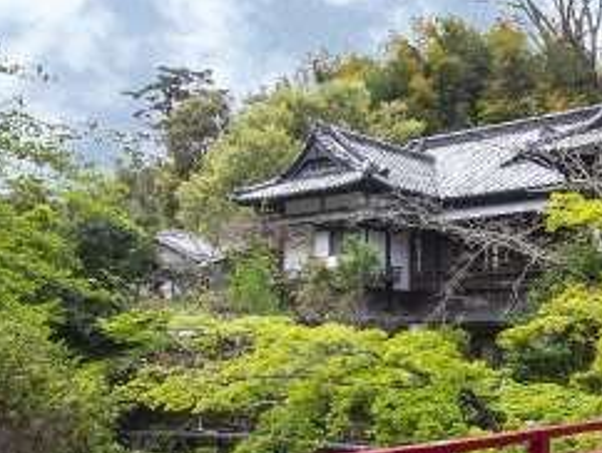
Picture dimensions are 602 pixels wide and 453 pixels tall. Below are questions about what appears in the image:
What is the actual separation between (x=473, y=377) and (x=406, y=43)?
1227 inches

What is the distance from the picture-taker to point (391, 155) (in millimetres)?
24135

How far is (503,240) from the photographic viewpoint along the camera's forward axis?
11159 mm

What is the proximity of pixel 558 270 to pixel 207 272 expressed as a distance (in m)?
12.2

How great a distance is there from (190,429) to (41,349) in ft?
28.4

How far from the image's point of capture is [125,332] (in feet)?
35.7

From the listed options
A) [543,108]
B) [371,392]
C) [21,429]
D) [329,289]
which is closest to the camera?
[21,429]

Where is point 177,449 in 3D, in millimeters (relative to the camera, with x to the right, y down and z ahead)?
(-2153, 4053, 15704)

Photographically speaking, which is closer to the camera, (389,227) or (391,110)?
(389,227)

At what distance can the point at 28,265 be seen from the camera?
26.0ft

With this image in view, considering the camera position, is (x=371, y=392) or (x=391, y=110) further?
(x=391, y=110)

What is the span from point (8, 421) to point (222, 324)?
2774 millimetres

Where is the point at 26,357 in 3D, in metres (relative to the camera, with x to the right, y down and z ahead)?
(-2.16, 1.08, 7.33)

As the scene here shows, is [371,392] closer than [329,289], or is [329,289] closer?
[371,392]

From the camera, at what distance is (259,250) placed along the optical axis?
70.4 ft

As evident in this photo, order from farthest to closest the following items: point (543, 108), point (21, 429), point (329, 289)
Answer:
point (543, 108), point (329, 289), point (21, 429)

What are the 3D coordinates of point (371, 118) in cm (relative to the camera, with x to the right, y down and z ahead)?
(274, -406, 3177)

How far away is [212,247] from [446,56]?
16.1 meters

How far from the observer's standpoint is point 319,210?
22635 mm

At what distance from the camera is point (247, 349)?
1091cm

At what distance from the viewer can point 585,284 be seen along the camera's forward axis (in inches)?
415

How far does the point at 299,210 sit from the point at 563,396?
15.2m

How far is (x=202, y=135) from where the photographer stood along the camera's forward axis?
133 feet
